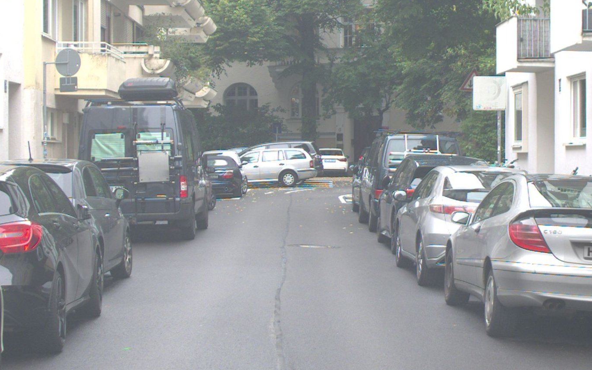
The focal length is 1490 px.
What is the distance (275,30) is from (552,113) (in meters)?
37.4

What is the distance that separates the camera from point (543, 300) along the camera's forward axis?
12243 mm

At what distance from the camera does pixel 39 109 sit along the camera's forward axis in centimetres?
3166

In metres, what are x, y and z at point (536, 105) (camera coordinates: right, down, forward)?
(5.96, -1.95, 36.84)

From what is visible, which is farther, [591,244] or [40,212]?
[591,244]

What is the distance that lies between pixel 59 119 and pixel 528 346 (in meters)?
21.2

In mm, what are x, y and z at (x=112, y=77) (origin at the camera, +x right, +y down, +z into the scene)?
(-4203, -2451, 34089)

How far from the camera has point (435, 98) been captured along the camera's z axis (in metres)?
68.6

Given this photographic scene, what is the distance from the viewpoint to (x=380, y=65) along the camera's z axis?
7141 centimetres

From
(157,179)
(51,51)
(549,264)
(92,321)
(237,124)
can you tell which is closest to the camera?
(549,264)

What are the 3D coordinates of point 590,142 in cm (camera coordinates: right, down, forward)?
(583, -84, 2951)

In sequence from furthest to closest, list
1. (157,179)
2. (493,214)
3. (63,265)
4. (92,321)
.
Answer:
(157,179)
(493,214)
(92,321)
(63,265)

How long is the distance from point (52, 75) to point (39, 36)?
97cm

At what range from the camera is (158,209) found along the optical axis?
82.5 ft

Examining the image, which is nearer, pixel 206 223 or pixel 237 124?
pixel 206 223

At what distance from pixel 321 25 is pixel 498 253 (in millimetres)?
63994

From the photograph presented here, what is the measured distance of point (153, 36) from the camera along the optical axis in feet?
169

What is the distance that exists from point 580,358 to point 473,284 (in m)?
3.03

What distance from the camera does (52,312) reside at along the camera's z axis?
10.8 meters

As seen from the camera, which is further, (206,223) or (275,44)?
(275,44)

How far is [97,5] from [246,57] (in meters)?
31.5

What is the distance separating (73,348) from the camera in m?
11.2

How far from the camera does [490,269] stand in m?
13.7
